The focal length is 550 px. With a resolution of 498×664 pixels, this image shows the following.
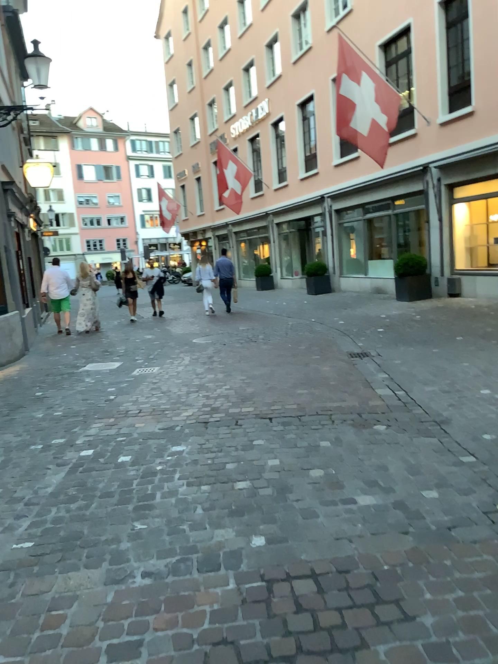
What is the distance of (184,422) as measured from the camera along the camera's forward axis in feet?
15.1

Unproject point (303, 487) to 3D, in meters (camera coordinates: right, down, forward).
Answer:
(0.32, 0.93, 3.14)

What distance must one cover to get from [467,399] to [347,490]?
201 cm

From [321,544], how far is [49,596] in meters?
1.19

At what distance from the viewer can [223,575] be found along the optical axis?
7.60 ft

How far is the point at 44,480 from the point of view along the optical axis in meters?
3.61

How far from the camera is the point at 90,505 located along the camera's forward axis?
10.2 ft

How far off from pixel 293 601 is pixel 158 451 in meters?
2.00

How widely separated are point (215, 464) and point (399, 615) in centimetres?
178

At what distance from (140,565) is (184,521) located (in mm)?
411

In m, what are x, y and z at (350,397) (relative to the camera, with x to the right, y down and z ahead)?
(0.92, 0.65, 4.98)

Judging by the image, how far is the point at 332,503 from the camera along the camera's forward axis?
292 centimetres

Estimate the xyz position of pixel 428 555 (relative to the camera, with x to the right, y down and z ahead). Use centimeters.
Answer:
(77, 99, 237)

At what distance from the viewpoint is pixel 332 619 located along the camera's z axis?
199cm

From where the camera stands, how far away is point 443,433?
3867mm

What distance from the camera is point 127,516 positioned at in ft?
9.66

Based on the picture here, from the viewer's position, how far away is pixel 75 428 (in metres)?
4.72
